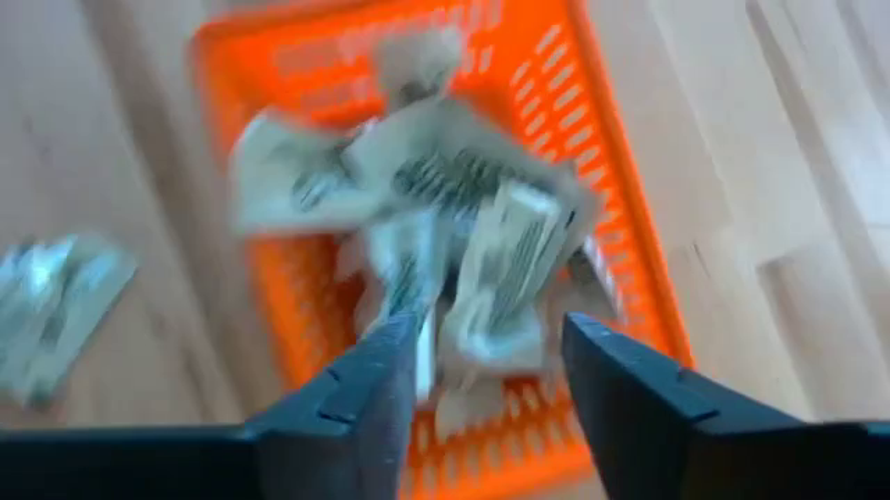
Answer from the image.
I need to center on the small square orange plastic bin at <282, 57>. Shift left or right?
Left, as far as I can tell.
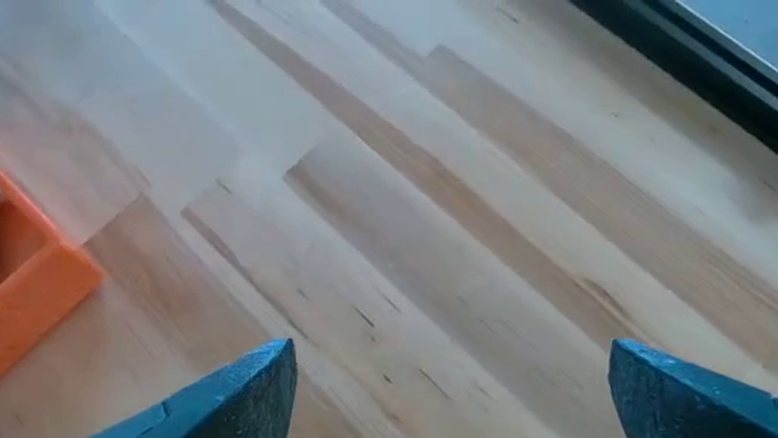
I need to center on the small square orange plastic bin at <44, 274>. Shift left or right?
Left, as far as I can tell.
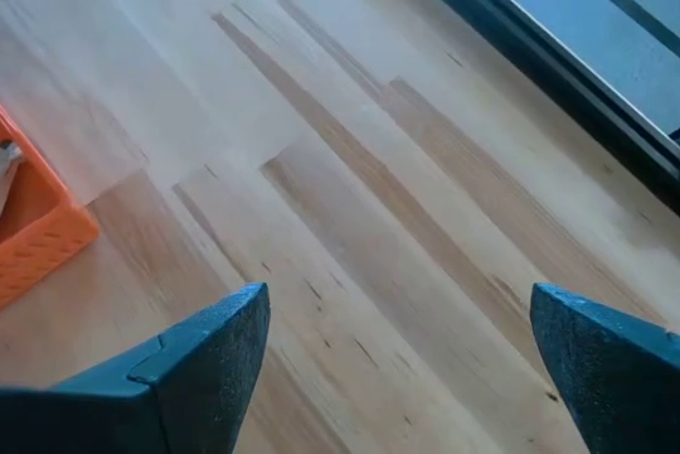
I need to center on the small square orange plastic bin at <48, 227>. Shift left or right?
Left, as far as I can tell.
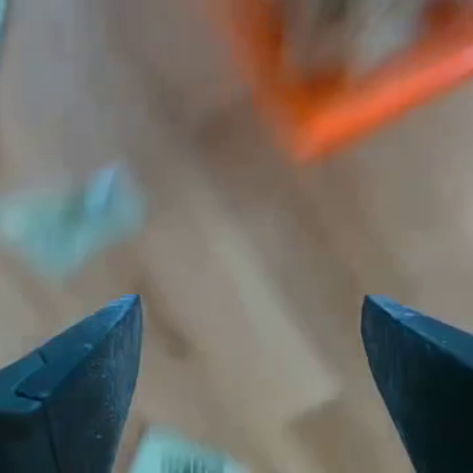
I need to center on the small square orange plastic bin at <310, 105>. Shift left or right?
Right, as far as I can tell.
